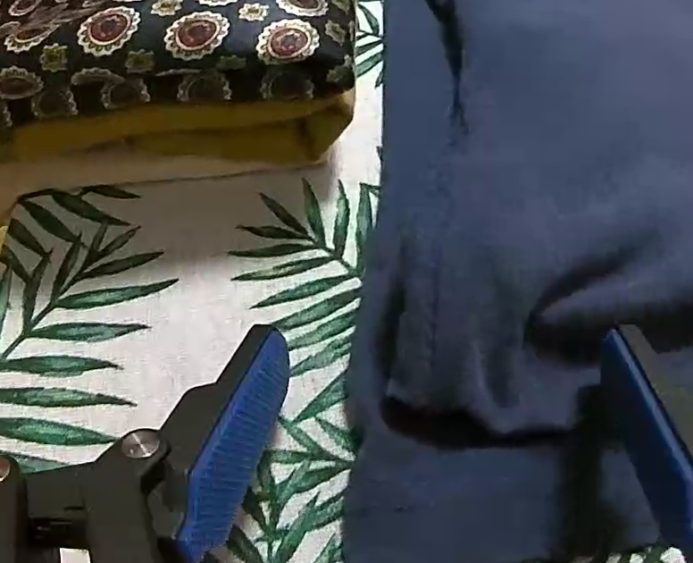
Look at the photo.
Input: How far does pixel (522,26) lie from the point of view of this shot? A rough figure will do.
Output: About 20 cm.
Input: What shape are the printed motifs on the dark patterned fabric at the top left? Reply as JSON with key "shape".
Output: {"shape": "round"}
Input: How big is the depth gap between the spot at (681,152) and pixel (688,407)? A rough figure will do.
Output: About 7 cm.
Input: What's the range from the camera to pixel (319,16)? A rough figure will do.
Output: About 14 cm.
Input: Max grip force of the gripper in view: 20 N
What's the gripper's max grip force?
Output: 20 N
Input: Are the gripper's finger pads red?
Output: No, they're blue.
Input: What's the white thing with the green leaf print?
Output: It's a leaf-print cloth covering the surface under the other fabrics.
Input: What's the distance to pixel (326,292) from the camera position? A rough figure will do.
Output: About 16 cm.
